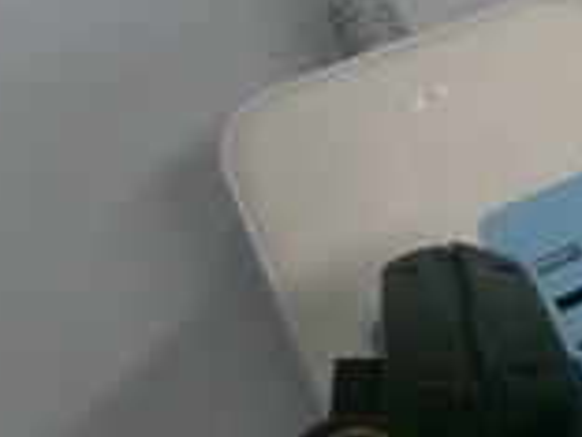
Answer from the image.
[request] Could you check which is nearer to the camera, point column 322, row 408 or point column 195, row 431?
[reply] Point column 322, row 408
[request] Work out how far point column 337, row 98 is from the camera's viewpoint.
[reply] 12.8 centimeters
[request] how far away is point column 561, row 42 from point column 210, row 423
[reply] 8.6 centimeters
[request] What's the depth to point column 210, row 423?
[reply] 13.9 centimeters
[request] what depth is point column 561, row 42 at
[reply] 13.0 centimeters
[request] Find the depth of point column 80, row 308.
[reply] 14.6 centimeters
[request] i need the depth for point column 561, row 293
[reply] 11.5 centimeters
